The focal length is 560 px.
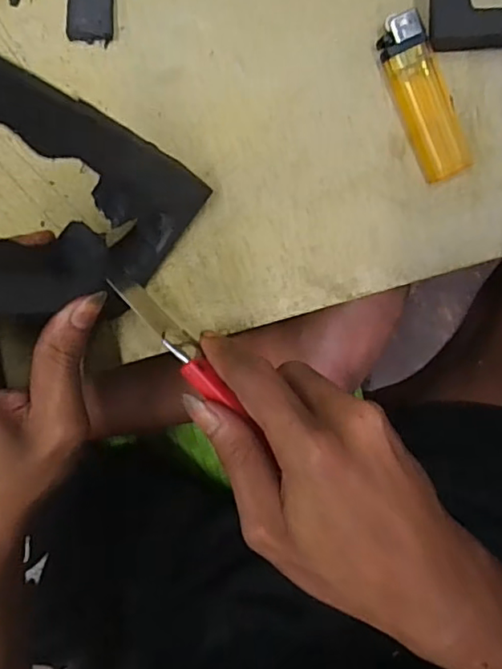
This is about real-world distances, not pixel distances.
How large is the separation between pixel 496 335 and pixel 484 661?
0.256 metres

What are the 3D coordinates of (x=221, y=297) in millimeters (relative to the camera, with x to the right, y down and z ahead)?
(-15, -20, 296)

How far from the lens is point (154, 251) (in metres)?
0.275

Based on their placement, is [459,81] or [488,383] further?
[488,383]

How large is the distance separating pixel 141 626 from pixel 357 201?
326mm

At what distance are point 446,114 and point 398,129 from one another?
0.079 feet

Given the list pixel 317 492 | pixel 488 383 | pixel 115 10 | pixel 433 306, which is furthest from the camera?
pixel 433 306

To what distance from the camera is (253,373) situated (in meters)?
0.235

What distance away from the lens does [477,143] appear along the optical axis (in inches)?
11.37

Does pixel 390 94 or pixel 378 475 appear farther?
pixel 390 94

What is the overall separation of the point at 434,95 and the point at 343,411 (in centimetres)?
16.6

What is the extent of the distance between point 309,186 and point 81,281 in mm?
125

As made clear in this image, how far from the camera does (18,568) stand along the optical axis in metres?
0.284

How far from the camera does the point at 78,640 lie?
1.348 feet

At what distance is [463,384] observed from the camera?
0.454 meters

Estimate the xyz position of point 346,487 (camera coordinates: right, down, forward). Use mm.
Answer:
(36, 58, 214)

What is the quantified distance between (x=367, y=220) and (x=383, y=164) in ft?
0.096

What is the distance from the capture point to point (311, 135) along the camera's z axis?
0.933 feet

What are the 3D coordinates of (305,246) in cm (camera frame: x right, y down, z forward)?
(2.8, -4.6, 29.3)

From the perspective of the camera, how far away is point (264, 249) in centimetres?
29.3

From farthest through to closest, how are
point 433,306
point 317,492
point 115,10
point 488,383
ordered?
point 433,306 → point 488,383 → point 115,10 → point 317,492

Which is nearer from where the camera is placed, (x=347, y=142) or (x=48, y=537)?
(x=347, y=142)

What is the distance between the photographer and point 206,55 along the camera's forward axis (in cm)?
28.0
